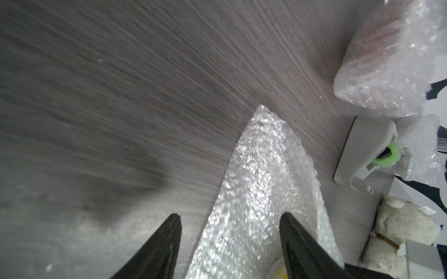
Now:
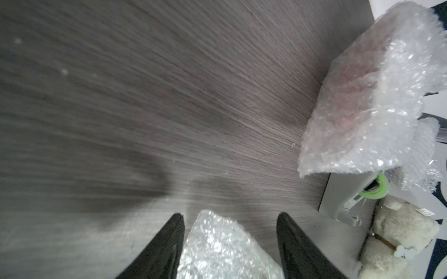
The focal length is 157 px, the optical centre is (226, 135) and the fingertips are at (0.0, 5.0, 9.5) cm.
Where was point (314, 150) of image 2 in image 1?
[346, 79]
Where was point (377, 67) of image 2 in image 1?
[401, 16]
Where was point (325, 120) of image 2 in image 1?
[353, 65]
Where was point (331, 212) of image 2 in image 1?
[346, 178]
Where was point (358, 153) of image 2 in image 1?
[389, 73]
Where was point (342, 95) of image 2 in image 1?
[369, 46]
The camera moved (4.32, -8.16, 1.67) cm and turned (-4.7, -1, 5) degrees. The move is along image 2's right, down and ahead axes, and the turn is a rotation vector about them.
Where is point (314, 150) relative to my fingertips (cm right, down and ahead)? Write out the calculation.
Match in image 1: (346, 79)
Lens distortion: small
With the camera's turn undone = (346, 79) rotated by (4.7, 1, -5) degrees = (349, 52)
Shift in y = 52 - 150 = -98 px
Pixels from centre = 52 - 135 = -83 px
Depth = (focal length · move down - pixels from centre · move ahead) / shift = (157 · (-8.16) - (-83) · 1.67) / (-98) = (-1281.12 - (-138.61)) / (-98) = -1142.51 / (-98) = 11.7 cm
Right of the camera = (x - centre x) · depth / focal length = (314 - 226) · 11.7 / 157 = 6.6 cm
Down from the camera = (y - centre y) · depth / focal length = (150 - 135) · 11.7 / 157 = 1.1 cm
Offset = (right, down, depth) - fingertips = (6.6, 1.1, 11.7) - (0.0, 5.0, 9.5) = (6.6, -3.9, 2.2) cm
Between the fingers? no
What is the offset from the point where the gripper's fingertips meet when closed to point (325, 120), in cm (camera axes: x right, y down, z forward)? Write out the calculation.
Match in image 1: (353, 65)
Lens distortion: small
With the camera's turn undone = (353, 65) rotated by (4.7, 1, -5) degrees = (356, 36)
Shift in y = 36 - 120 = -84 px
Pixels from centre = 36 - 135 = -99 px
Depth = (focal length · move down - pixels from centre · move ahead) / shift = (157 · (-8.16) - (-99) · 1.67) / (-84) = (-1281.12 - (-165.33)) / (-84) = -1115.79 / (-84) = 13.3 cm
Right of the camera = (x - centre x) · depth / focal length = (325 - 226) · 13.3 / 157 = 8.4 cm
Down from the camera = (y - centre y) · depth / focal length = (120 - 135) · 13.3 / 157 = -1.3 cm
Offset = (right, down, depth) - fingertips = (8.4, -1.3, 13.3) - (0.0, 5.0, 9.5) = (8.4, -6.3, 3.8) cm
Between the fingers? no
